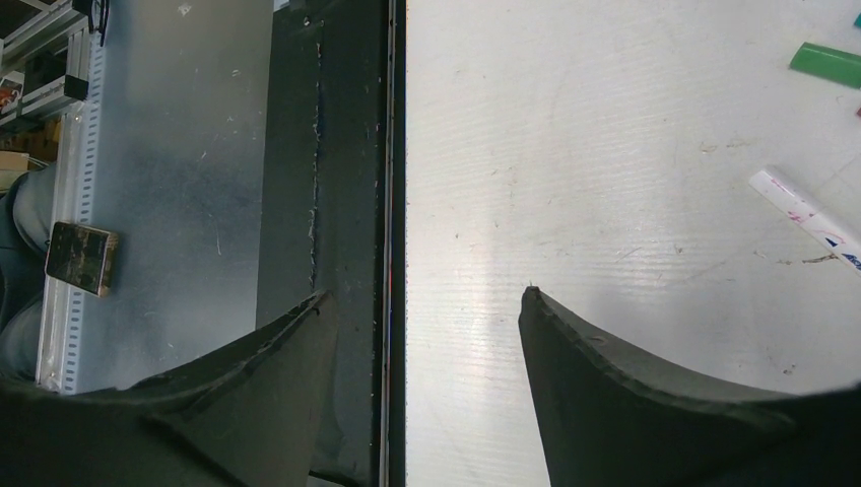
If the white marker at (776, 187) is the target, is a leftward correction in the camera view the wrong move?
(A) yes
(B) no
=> (A)
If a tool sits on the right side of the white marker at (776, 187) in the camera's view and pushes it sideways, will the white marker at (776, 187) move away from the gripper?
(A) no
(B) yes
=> (A)
